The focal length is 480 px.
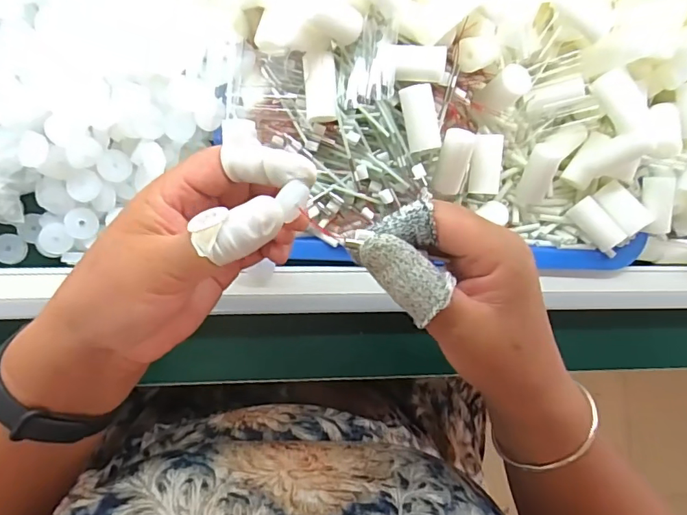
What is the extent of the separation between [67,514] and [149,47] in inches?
10.77

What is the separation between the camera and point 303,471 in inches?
10.88

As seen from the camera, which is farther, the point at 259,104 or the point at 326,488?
the point at 259,104

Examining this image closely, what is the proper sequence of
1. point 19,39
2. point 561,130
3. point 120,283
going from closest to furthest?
point 120,283, point 19,39, point 561,130

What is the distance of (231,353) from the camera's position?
38.3 cm

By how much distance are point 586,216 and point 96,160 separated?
1.122ft

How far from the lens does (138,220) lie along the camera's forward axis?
0.756 feet

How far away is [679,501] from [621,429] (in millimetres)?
449

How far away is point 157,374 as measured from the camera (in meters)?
0.359

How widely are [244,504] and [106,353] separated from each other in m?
0.106

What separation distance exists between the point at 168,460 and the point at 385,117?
0.249 metres

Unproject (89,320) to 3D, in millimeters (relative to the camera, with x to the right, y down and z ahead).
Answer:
(-118, 29, 220)

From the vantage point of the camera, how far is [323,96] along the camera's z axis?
300mm

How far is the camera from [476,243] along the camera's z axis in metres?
0.234

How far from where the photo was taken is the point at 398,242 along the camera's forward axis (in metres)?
0.234

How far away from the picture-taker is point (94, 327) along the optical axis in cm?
22.0

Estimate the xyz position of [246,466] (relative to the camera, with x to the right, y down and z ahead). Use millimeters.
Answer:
(-56, 120, 274)

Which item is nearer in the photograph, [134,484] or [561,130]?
[134,484]

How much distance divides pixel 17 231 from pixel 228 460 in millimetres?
218

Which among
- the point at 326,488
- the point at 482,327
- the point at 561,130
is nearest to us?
the point at 482,327

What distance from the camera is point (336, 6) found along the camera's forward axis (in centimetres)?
29.1

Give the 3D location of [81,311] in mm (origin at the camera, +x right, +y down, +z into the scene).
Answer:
(-122, 25, 221)
